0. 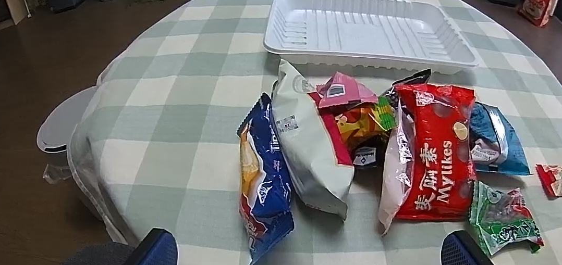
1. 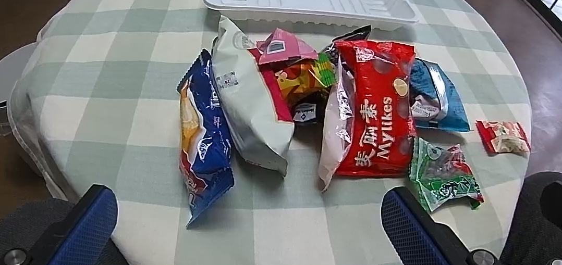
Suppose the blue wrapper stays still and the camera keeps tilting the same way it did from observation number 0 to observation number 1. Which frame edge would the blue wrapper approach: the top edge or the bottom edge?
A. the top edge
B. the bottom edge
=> A.
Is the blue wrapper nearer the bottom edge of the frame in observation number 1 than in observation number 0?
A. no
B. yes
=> A.
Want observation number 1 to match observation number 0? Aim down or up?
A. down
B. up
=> B.
